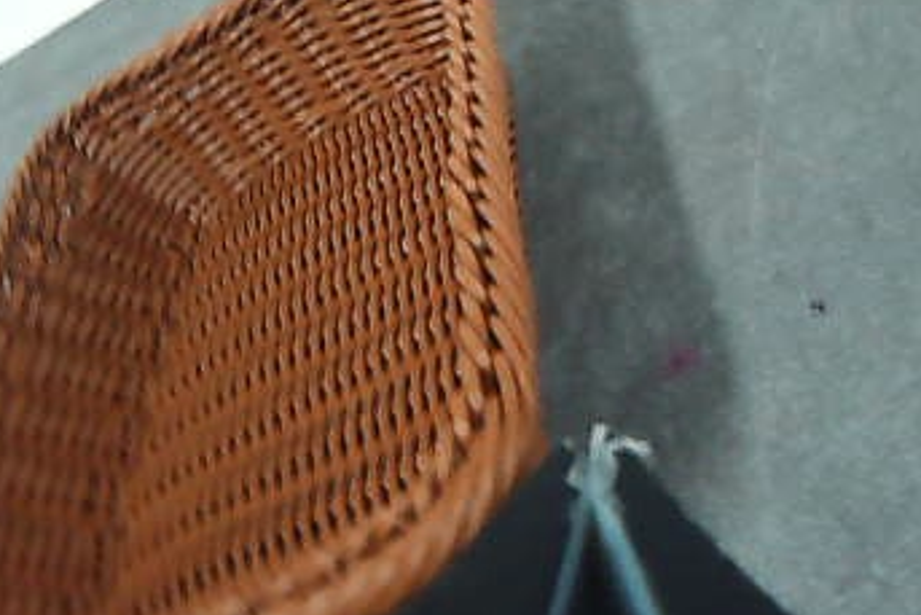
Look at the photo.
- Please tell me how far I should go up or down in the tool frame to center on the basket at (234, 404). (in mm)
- down 103 mm
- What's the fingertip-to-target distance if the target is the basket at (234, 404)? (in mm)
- about 251 mm
